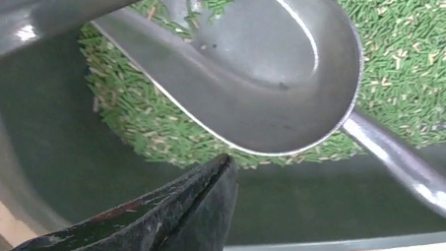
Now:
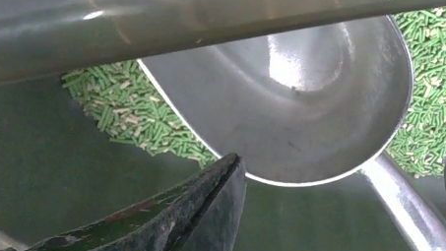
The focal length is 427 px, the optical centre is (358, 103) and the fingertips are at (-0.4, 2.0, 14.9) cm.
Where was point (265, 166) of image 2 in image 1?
[265, 145]
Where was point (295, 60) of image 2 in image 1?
[275, 61]
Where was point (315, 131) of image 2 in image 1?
[303, 110]
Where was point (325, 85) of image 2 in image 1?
[304, 74]
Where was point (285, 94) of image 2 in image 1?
[275, 90]
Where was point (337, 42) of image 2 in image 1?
[301, 40]
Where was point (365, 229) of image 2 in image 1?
[377, 197]
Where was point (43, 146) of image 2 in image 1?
[94, 167]
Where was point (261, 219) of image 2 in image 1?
[280, 201]
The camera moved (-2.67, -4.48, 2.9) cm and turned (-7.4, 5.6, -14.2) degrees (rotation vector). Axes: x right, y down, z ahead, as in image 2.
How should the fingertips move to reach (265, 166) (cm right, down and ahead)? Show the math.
Match in image 1: (265, 145)
Lens distortion: small
Corrected for the turn = (265, 145) rotated by (7.4, -5.6, 14.2) degrees = (220, 61)
Disparity in y = 61 − 166 = -105 px
Pixels from centre = 61 − 103 = -42 px
Depth = (focal length × move down − pixels from centre × move ahead) / disparity = (427 × (-4.48) − (-42) × 2.9) / (-105) = (-1912.96 − (-121.8)) / (-105) = -1791.16 / (-105) = 17.1 cm
Right of the camera = (x − centre x) × depth / focal length = (265 − 358) × 17.1 / 427 = -3.7 cm
Down from the camera = (y − centre y) × depth / focal length = (166 − 103) × 17.1 / 427 = 2.5 cm
From the fingertips = (right, down, depth) − fingertips = (-3.7, 2.5, 17.1) − (-0.4, 2.0, 14.9) = (-3.3, 0.5, 2.2) cm
Would the fingertips close on that exact spot? no
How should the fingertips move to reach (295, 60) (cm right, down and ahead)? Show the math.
Match in image 1: (275, 61)
Lens distortion: small
Corrected for the turn = (275, 61) rotated by (7.4, -5.6, 14.2) degrees = (249, -22)
Disparity in y = -22 − 60 = -82 px
Pixels from centre = -22 − 103 = -125 px
Depth = (focal length × move down − pixels from centre × move ahead) / disparity = (427 × (-4.48) − (-125) × 2.9) / (-82) = (-1912.96 − (-362.5)) / (-82) = -1550.46 / (-82) = 18.9 cm
Right of the camera = (x − centre x) × depth / focal length = (295 − 358) × 18.9 / 427 = -2.8 cm
Down from the camera = (y − centre y) × depth / focal length = (60 − 103) × 18.9 / 427 = -1.9 cm
From the fingertips = (right, down, depth) − fingertips = (-2.8, -1.9, 18.9) − (-0.4, 2.0, 14.9) = (-2.4, -3.9, 4.0) cm
Would the fingertips close on that exact spot? no
